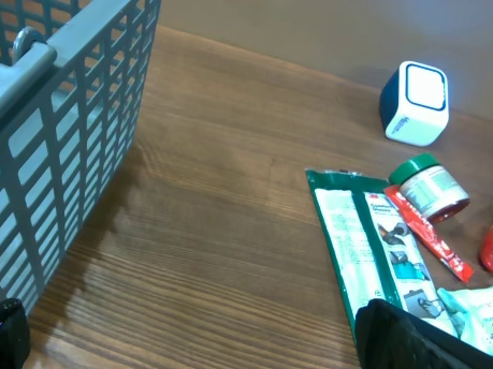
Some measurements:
**Question:** Suppose the photo fades out column by column, beginning on the right. Is the jar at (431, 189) gone before the middle of the picture?
A. yes B. no
**Answer:** A

**Question:** Is a right pan the correct fix for the basket at (35, 107) being off-centre?
A. no B. yes
**Answer:** A

**Question:** Does the jar appear somewhere other than right of the photo's centre?
A. yes B. no
**Answer:** B

**Question:** Discarding the one that sits higher in the picture, which of the green cap at (422, 161) or the green packet at (381, 271) is kept?
A. the green packet B. the green cap
**Answer:** A

